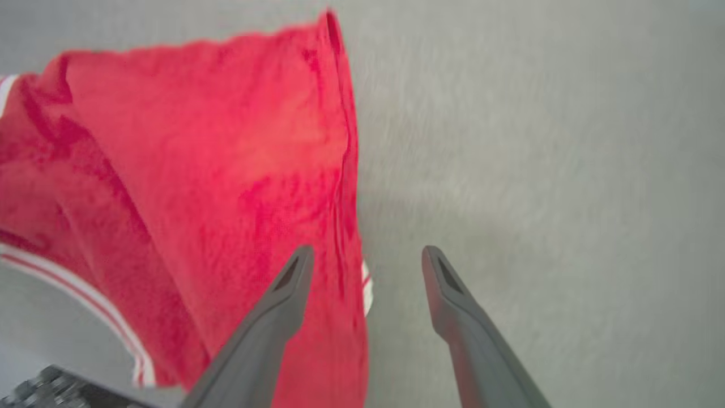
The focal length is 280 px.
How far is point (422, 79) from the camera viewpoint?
0.740ft

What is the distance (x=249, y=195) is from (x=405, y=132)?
5.01 inches

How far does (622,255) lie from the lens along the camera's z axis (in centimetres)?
20.2

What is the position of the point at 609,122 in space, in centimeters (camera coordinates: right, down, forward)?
(20.6, -6.7, 22.5)

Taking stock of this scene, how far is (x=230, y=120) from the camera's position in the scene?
22.0 centimetres

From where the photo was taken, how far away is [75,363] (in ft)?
0.670

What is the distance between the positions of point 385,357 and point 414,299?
0.045 metres

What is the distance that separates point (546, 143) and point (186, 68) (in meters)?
0.297

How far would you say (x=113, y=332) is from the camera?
20.3 cm

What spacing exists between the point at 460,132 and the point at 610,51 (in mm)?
174

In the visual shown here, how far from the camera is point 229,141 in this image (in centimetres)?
21.6

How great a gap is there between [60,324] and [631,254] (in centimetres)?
44.5

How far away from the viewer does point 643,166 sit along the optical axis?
0.217 metres

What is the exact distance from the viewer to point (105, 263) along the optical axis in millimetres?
194

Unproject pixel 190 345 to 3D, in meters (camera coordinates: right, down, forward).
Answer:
(-0.118, 0.099, 0.190)

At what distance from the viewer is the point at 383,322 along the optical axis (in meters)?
0.197

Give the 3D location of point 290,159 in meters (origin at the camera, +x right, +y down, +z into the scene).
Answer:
(-0.053, -0.033, 0.211)

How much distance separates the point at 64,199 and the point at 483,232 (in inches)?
12.01
